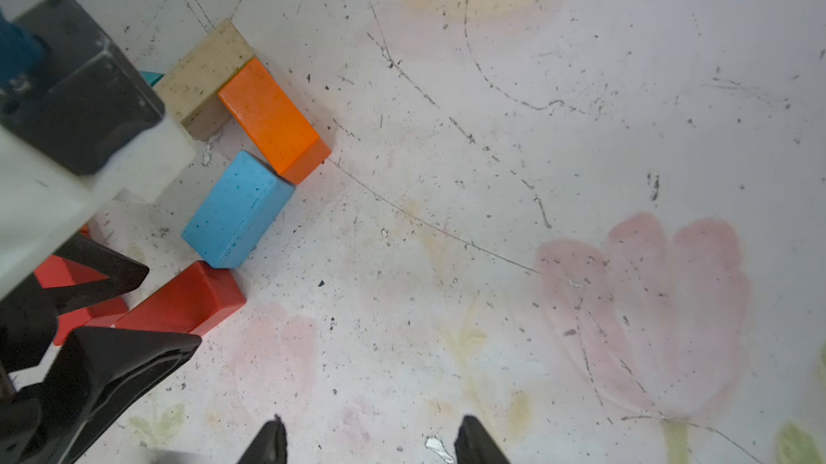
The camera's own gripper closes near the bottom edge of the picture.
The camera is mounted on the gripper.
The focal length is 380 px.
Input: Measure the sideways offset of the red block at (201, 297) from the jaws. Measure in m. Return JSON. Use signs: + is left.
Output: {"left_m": 0.091}
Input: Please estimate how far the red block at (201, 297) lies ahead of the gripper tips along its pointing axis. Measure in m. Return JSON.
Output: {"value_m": 0.105}
